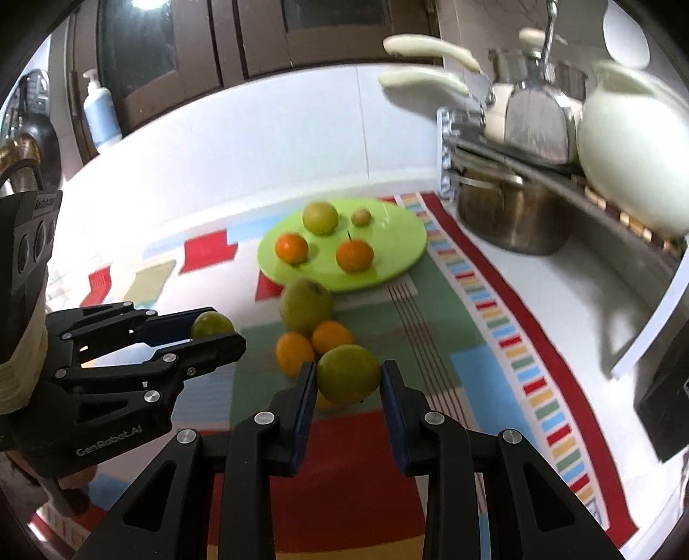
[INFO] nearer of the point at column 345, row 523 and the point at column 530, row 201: point at column 345, row 523
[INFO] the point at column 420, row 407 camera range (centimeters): 8.2
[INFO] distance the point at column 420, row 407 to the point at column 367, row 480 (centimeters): 10.6
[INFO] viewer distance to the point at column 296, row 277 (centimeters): 29.2
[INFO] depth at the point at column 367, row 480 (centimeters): 14.5
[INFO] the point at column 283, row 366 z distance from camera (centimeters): 20.1
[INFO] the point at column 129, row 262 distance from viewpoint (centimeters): 38.8
